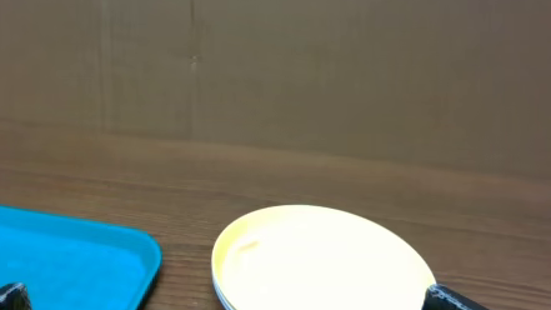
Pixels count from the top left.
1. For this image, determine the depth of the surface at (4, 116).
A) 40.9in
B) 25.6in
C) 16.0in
B
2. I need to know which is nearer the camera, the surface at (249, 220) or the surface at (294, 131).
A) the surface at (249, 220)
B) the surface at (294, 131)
A
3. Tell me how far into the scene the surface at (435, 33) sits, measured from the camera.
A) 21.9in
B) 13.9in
A
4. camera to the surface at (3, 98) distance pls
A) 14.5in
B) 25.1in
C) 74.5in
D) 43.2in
B
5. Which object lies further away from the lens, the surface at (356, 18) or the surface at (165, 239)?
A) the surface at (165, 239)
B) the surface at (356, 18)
B
